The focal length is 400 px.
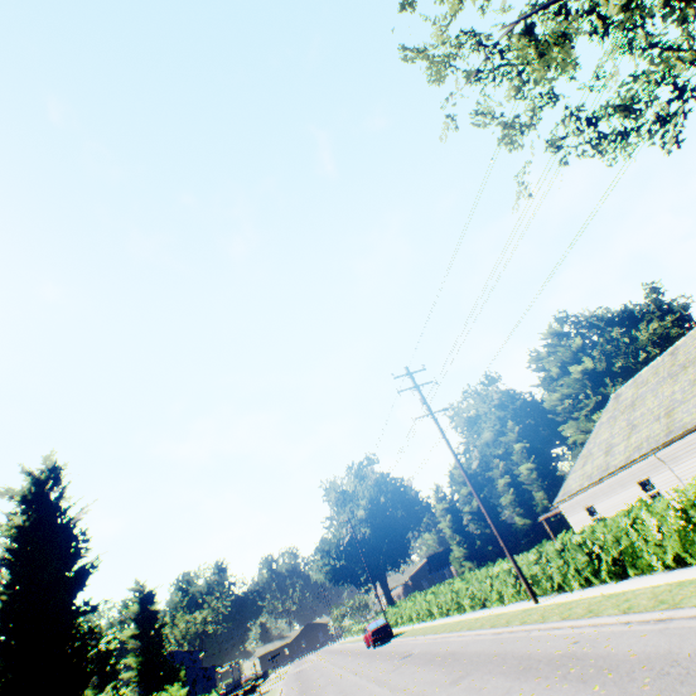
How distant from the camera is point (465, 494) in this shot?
52823 millimetres

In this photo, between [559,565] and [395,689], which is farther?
[559,565]

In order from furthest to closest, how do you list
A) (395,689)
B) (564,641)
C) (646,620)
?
(395,689), (564,641), (646,620)

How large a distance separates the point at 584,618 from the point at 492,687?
3436 millimetres

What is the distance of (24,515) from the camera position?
41.4ft

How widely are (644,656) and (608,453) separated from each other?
68.7 feet

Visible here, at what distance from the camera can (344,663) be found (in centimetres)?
2974

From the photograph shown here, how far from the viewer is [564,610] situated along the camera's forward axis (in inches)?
485

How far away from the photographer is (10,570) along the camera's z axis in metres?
11.8

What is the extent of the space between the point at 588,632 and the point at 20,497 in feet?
56.1

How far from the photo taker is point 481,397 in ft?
217

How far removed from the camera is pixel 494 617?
57.5ft

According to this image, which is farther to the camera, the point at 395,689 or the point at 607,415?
the point at 607,415

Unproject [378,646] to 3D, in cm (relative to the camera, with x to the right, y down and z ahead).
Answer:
(243, 2345, 3129)

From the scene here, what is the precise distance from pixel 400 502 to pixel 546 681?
203ft

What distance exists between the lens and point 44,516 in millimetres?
12714

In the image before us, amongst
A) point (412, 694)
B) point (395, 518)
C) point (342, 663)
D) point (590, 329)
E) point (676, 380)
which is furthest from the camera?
point (590, 329)

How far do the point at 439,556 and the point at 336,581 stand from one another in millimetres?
17941

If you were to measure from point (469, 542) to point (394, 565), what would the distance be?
51.2 ft

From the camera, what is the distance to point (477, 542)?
165 feet

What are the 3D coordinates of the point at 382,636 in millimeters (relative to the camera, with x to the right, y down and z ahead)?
(2731, 22701, 31360)

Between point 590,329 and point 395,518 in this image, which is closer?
point 395,518

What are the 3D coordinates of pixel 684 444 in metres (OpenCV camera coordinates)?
(16.04, 4.65, 19.23)
